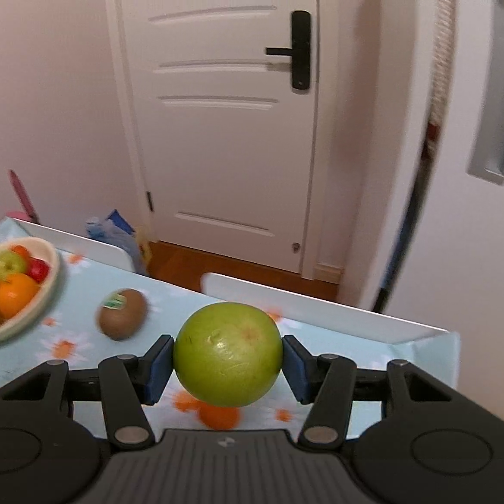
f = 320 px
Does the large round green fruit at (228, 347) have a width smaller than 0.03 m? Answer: no
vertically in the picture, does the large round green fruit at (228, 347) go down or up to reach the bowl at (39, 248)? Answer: up
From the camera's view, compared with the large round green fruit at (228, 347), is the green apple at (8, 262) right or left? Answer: left
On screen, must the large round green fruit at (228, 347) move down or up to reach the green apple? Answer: up
